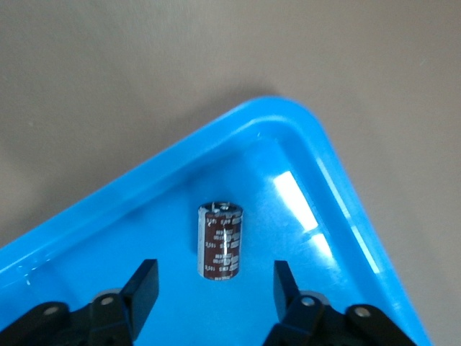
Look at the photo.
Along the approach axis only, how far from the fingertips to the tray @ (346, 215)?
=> Around 0.6 in forward.
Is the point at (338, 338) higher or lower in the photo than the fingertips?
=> The point at (338, 338) is lower in the photo.
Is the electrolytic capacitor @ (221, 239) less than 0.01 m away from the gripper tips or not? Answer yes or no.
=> no
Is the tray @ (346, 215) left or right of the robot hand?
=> Looks like right.
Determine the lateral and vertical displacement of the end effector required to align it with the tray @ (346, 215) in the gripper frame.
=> The gripper should go 3.2 in right and 1.4 in up.
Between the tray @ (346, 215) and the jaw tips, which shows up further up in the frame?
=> The tray @ (346, 215) is further up in the frame.
